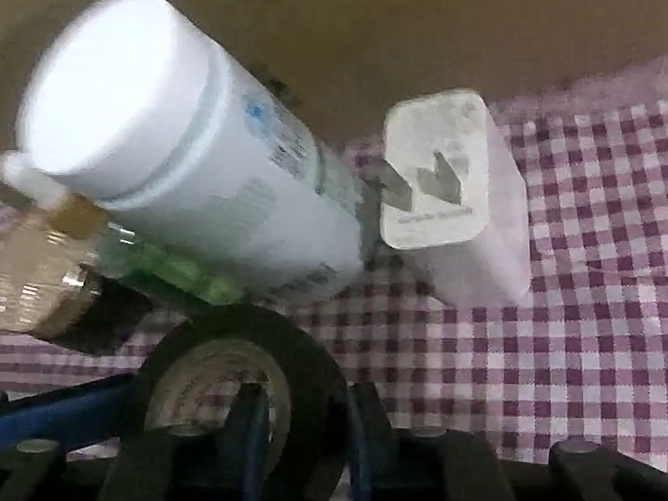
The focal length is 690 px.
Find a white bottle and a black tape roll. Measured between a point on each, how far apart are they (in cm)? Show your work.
White bottle: pixel (135, 112), depth ≈ 13.8 cm
Black tape roll: pixel (221, 345), depth ≈ 15.1 cm
Gap across the image ≈ 5.3 cm
Depth gap = 15.1 - 13.8 = 1.3 cm
Total distance = √(gap across the image² + depth gap²) = √(5.3² + 1.3²) = 5.5 cm
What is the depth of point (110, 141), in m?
0.140
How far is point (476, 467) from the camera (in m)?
0.081
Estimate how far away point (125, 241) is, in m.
0.199
